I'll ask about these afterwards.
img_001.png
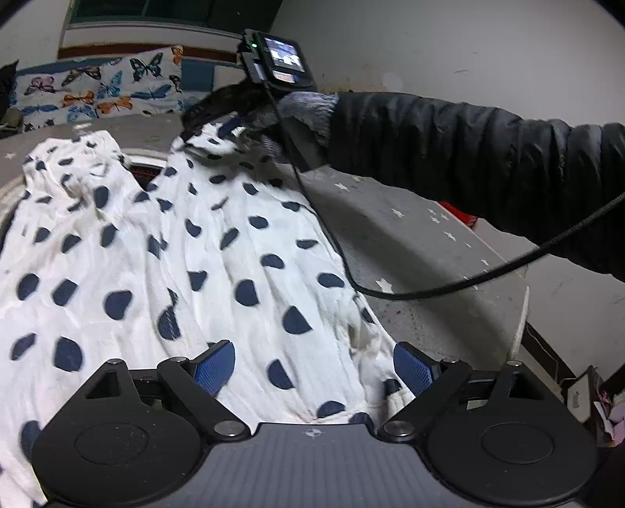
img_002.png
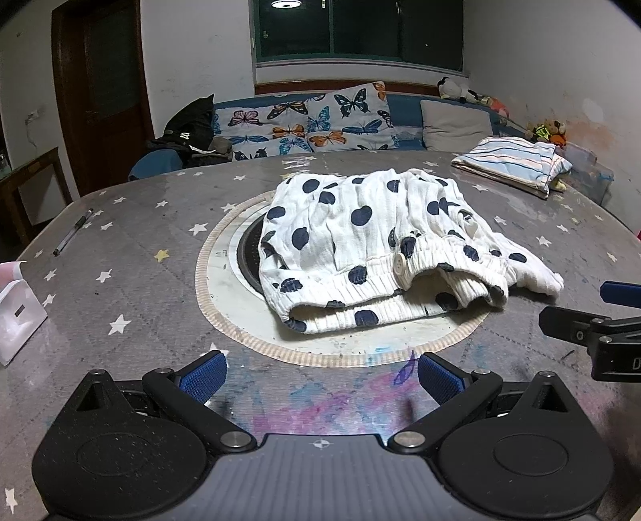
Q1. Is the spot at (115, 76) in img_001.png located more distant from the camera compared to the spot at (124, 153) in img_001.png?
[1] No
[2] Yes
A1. [2]

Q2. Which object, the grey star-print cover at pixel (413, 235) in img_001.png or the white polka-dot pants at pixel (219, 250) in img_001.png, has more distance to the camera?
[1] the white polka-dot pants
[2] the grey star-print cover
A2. [2]

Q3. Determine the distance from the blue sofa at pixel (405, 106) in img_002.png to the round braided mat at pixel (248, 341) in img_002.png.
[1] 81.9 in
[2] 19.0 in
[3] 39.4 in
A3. [1]

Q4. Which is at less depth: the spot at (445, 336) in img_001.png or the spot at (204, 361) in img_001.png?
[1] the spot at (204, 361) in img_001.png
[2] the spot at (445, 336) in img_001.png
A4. [1]

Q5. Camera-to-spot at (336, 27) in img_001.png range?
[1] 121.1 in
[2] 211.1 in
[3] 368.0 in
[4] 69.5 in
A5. [4]

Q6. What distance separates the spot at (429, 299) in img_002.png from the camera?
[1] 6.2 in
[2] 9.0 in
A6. [2]

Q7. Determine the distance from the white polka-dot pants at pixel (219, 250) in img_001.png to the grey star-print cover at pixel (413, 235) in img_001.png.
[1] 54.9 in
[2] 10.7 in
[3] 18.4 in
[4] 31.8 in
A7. [2]

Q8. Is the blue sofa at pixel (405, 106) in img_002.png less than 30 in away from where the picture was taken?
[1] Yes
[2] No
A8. [2]

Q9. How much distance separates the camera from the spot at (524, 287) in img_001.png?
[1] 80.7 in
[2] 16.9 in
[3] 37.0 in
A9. [2]

